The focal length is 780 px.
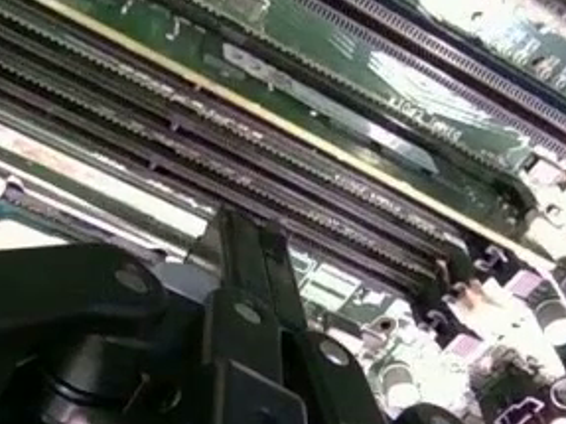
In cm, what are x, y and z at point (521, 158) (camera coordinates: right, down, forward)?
(5.1, -1.1, 18.0)

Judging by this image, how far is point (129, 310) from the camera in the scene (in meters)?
0.103

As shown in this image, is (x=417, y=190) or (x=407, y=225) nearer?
(x=417, y=190)

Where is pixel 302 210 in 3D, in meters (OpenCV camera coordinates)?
(0.004, 0.000, 0.183)

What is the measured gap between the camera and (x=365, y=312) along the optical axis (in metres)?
0.199

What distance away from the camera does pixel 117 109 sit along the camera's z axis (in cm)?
16.2

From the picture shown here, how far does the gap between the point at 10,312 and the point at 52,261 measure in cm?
1.5

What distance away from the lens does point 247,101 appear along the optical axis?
5.24 inches

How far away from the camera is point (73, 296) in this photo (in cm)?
9.9

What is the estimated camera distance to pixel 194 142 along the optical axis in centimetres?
16.7

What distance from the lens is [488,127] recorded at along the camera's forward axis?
0.175m

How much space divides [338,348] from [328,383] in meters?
0.015

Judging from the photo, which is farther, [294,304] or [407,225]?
[407,225]

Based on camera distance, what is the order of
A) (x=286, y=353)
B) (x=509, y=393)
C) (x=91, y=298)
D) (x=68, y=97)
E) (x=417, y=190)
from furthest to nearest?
(x=509, y=393) → (x=68, y=97) → (x=417, y=190) → (x=286, y=353) → (x=91, y=298)

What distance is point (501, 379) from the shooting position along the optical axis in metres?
0.212

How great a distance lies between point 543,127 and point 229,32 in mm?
65

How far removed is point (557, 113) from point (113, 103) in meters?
0.088

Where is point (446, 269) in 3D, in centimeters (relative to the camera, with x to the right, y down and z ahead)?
(3.7, 1.3, 18.4)

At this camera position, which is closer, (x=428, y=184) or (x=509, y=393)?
(x=428, y=184)

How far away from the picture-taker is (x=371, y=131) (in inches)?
6.15

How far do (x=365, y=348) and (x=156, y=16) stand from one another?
10.3cm

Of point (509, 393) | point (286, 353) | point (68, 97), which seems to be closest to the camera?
point (286, 353)
